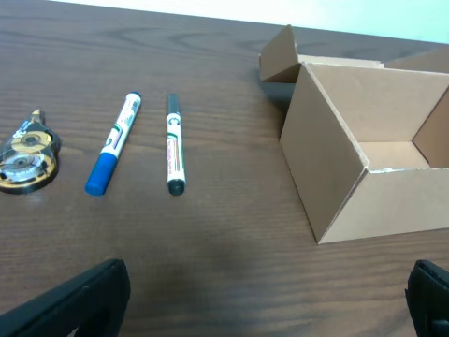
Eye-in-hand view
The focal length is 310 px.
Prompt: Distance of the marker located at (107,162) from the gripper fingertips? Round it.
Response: 9 inches.

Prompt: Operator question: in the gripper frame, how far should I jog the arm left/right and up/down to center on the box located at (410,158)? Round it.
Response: 7 inches to the right and 3 inches down.

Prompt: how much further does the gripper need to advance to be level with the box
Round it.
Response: 11 inches.

